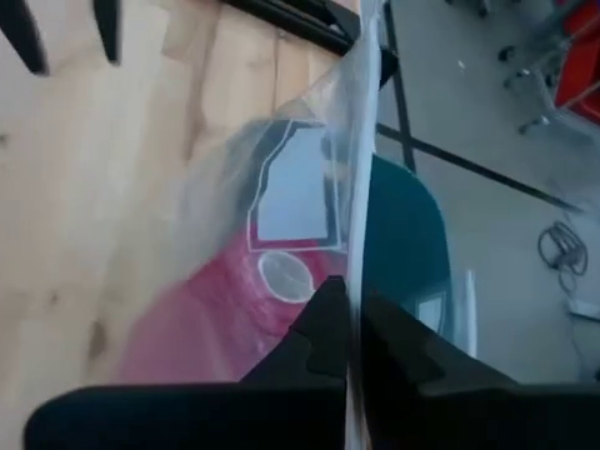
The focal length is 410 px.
Input: Let me check the distance from the spot at x=501, y=285 to the spot at x=421, y=349. Report lengths in metres. Answer in a sentence.
Output: Between the spot at x=501, y=285 and the spot at x=421, y=349, the distance is 2.09 m.
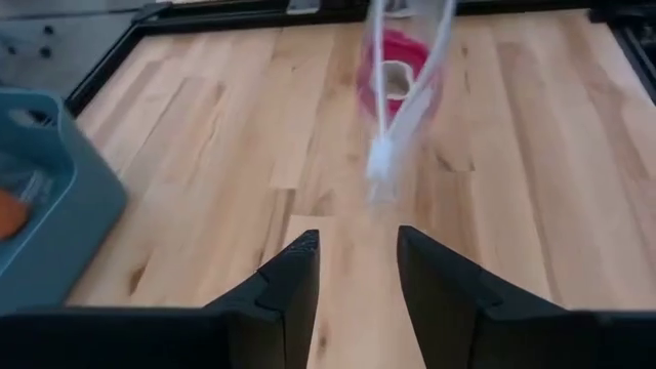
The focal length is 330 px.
Input: Let me check the distance from the spot at x=560, y=34 to the spot at x=245, y=261. Report lengths in metres. Answer in a sentence.
Output: Between the spot at x=560, y=34 and the spot at x=245, y=261, the distance is 0.49 m.
